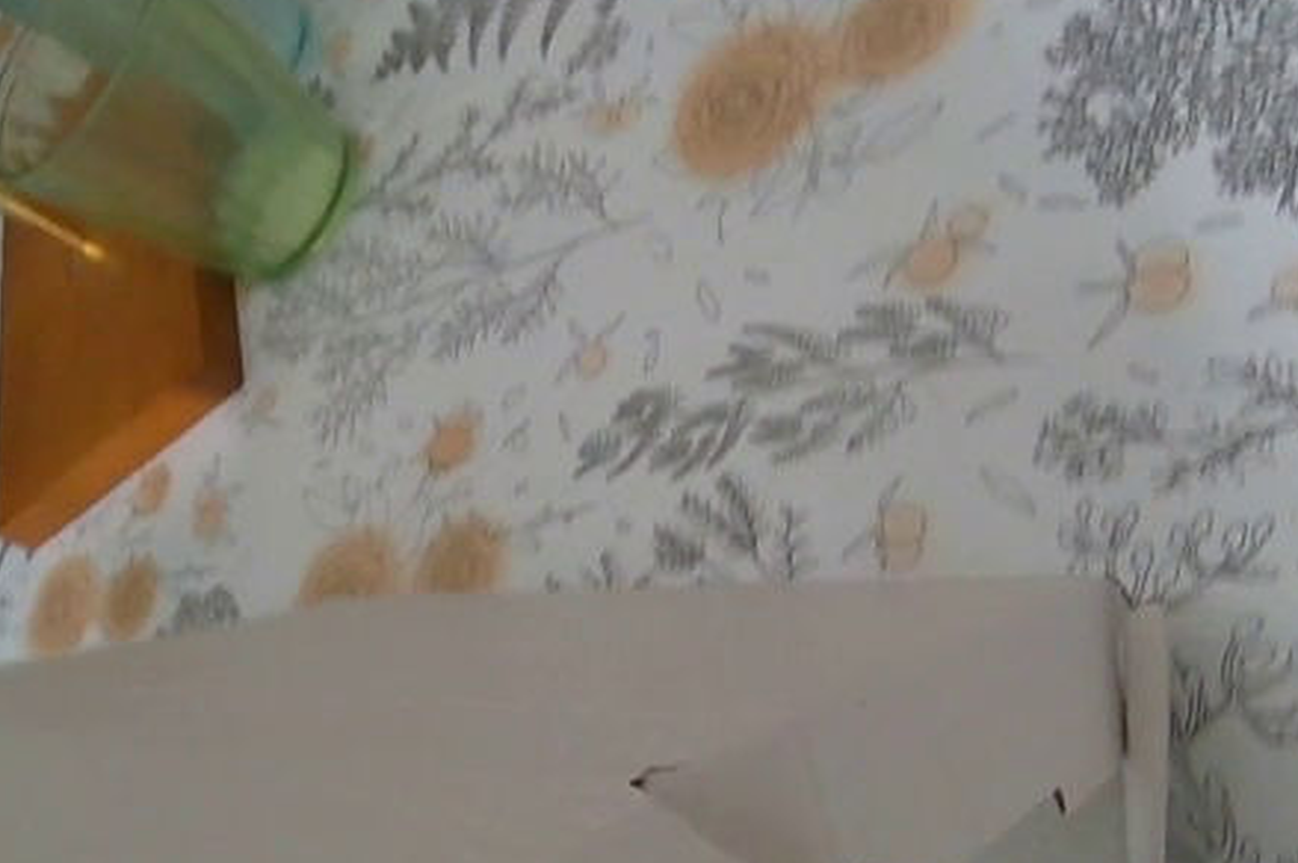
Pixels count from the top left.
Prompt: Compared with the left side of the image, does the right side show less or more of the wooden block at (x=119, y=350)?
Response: less

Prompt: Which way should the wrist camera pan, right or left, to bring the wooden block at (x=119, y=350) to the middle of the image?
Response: left

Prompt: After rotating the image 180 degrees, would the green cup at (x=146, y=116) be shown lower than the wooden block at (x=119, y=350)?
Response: yes

